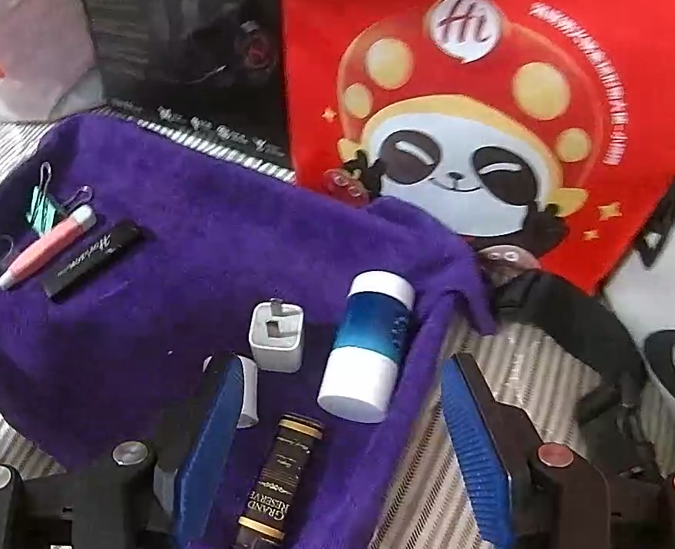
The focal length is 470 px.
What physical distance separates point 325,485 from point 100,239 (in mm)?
213

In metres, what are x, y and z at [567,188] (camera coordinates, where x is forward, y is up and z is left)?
(0.228, 0.045, -0.124)

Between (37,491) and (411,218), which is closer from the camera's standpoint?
(37,491)

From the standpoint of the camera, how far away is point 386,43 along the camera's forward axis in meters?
0.219

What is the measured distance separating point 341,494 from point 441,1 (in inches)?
9.44

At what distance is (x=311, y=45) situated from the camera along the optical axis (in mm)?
241

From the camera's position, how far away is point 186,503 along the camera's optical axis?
0.071m

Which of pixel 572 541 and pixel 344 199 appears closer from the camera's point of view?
pixel 572 541

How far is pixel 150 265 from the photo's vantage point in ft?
0.962

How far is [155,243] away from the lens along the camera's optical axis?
30.4 centimetres

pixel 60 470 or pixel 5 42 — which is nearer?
pixel 60 470

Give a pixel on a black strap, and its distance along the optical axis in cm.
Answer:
[570, 312], 26.1 cm

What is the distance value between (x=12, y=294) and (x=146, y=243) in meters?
0.109

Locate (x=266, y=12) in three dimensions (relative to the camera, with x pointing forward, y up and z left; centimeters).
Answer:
(25.1, 15.8, 4.4)

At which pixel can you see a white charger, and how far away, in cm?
(277,333), 23.8 cm

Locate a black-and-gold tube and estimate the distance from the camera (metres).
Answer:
(279, 480), 0.212 metres

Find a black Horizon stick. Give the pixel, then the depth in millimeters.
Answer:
(94,259), 283 millimeters

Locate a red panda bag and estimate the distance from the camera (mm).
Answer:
(487,44), 194 mm

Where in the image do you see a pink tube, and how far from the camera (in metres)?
(47, 245), 0.288 metres

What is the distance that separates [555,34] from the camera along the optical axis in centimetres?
17.5

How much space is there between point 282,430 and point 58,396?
0.450 ft

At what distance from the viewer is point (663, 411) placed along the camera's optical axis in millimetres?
240

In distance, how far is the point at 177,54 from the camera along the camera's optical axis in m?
0.307
